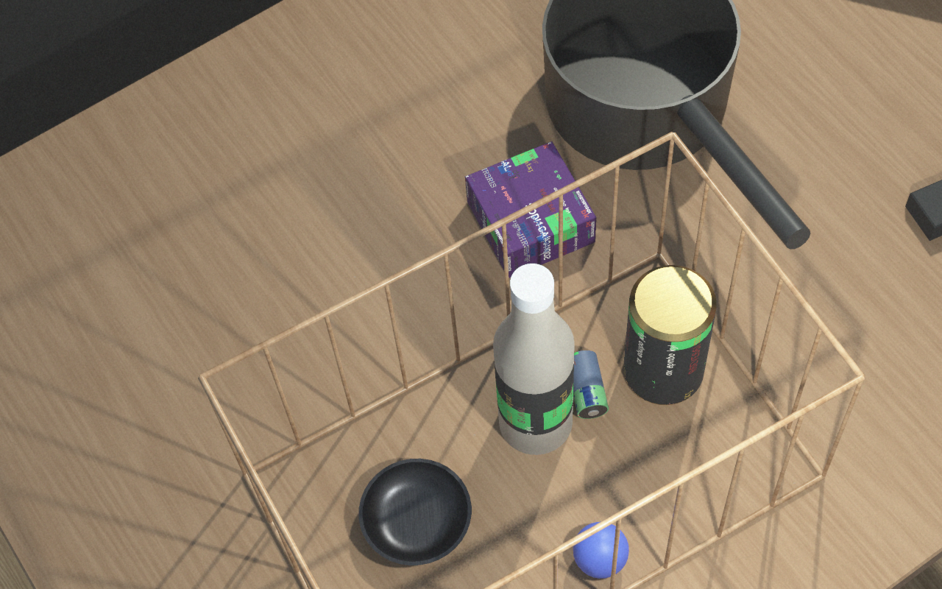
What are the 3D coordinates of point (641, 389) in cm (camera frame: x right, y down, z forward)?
(13.7, 7.6, 125.8)

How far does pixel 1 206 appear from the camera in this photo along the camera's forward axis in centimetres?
139.7

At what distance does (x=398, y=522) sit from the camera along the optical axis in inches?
48.46

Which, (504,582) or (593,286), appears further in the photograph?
(593,286)

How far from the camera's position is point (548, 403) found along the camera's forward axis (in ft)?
3.85

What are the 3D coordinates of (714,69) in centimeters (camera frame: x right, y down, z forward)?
(22.3, -20.6, 142.8)

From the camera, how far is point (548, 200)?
1157mm

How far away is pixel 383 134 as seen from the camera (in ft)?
4.64

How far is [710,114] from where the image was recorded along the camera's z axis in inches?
50.87

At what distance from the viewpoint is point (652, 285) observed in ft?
3.90

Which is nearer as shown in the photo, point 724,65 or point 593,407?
point 593,407

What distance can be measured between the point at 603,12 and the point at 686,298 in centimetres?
37.0

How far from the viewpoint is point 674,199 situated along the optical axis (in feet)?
4.49

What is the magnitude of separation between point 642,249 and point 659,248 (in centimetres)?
2.2

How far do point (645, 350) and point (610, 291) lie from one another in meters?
0.14

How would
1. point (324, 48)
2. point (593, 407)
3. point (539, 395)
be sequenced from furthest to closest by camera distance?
point (324, 48) → point (593, 407) → point (539, 395)

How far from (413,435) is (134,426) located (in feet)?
0.76
